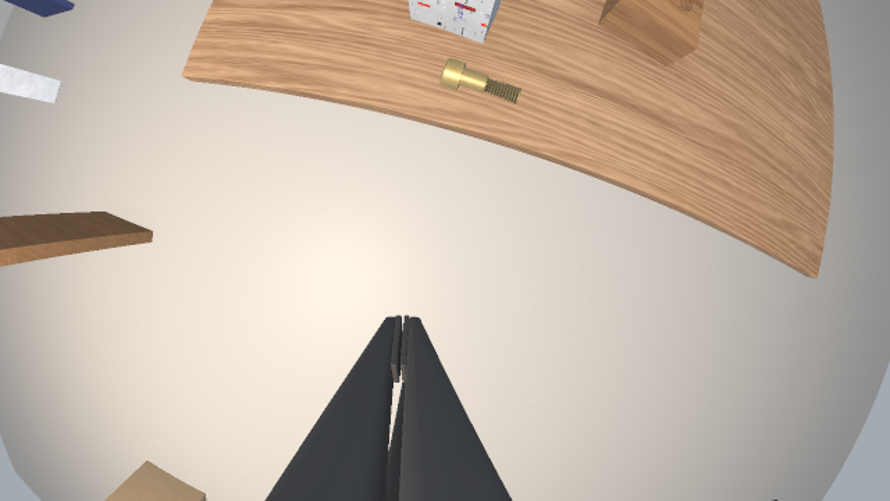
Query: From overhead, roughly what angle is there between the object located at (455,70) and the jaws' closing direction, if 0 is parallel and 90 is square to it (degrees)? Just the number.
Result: 18
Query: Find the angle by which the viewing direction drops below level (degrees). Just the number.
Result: 84
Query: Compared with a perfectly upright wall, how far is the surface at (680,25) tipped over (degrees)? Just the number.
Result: 89
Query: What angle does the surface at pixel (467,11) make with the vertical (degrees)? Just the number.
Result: 0
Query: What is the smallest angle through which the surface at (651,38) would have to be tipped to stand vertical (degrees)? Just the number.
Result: 0
